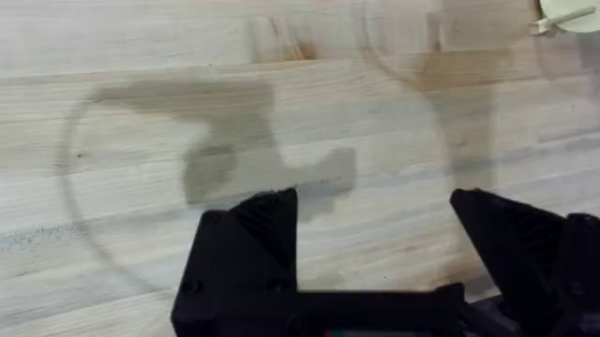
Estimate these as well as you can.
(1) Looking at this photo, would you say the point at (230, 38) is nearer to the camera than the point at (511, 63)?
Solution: Yes
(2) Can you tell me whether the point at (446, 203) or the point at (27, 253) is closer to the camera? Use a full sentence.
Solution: The nearer to the camera, of the point at (446, 203) and the point at (27, 253), is the point at (27, 253).
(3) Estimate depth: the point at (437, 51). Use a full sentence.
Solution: The point at (437, 51) sits 42.4 centimeters from the camera.
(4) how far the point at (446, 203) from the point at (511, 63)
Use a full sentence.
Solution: Measured point to point, the point at (446, 203) and the point at (511, 63) are 20.9 centimeters apart.
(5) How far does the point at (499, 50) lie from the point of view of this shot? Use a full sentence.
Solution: The point at (499, 50) sits 45.2 centimeters from the camera.
